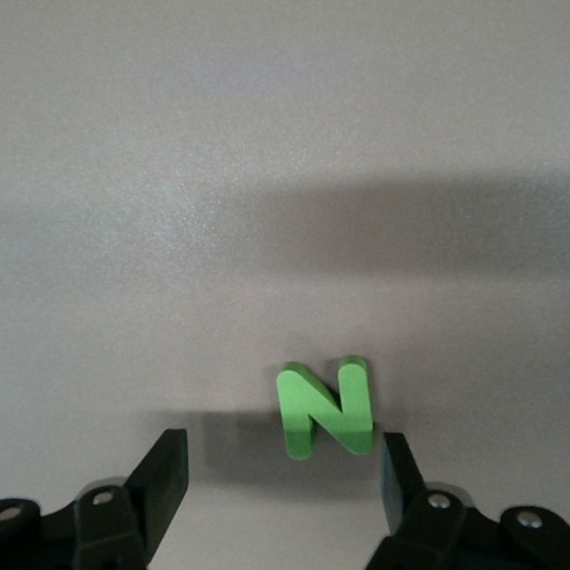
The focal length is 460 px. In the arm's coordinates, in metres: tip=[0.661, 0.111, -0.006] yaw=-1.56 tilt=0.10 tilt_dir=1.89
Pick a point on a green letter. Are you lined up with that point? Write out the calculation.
Green letter: at (306, 403)
Where the gripper would land: (283, 464)
Error right in the image ≈ 0.010 m
Error up in the image ≈ 0.026 m
Image right, in the arm's axes = (cos(yaw), sin(yaw)) = (cos(-1.56), sin(-1.56)) = (0.011, -1.000)
Image up, in the arm's axes = (-sin(yaw), cos(yaw)) = (1.000, 0.011)
Move = error right × image right + error up × image up = 0.010 × (0.011, -1.000) + 0.026 × (1.000, 0.011) = (0.026, -0.010) m
Goal = tip + move = (0.661, 0.111) + (0.026, -0.010) = (0.687, 0.101) m
Length of the move = √(0.026² + (-0.010)²) = 0.028 m
Lined up (within 0.02 m)? 0.028 ≥ 0.02, so no
